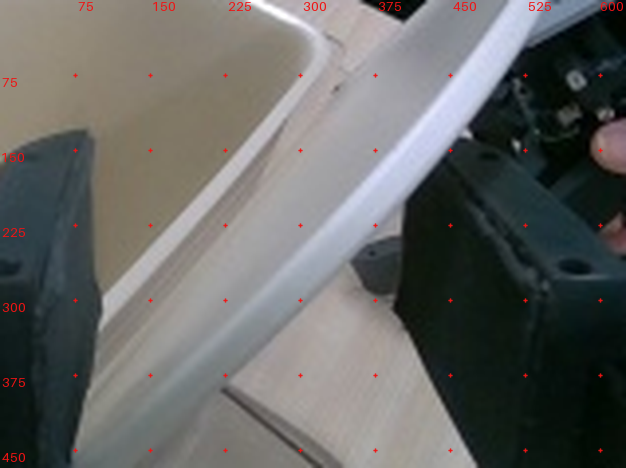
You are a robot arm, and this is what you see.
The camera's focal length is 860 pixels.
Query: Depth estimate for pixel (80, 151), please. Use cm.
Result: The camera is 10.1 cm from pixel (80, 151).
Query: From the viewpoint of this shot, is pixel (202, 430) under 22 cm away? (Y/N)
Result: N.
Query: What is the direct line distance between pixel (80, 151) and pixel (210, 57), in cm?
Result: That's roughly 12.9 cm.
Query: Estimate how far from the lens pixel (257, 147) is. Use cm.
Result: About 17.7 cm from the camera.
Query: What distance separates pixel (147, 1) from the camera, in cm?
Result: 21.9 cm from the camera.
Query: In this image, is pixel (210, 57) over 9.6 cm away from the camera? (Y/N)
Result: Y.
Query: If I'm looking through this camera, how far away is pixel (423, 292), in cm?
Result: Close to 10.4 cm.
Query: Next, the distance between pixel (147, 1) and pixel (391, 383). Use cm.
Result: 18.0 cm or so.
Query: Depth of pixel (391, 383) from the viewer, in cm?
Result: Looks like 33.6 cm.
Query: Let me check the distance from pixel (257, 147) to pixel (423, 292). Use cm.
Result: That's roughly 8.0 cm.
